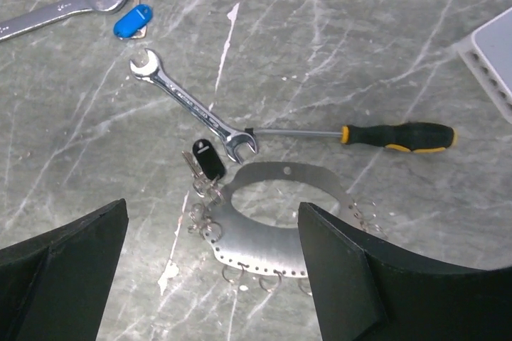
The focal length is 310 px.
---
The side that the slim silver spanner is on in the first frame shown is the left.
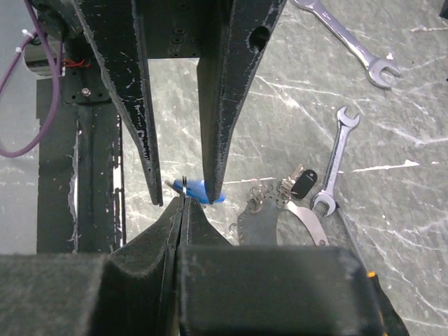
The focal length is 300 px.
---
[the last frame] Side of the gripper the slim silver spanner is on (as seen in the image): right
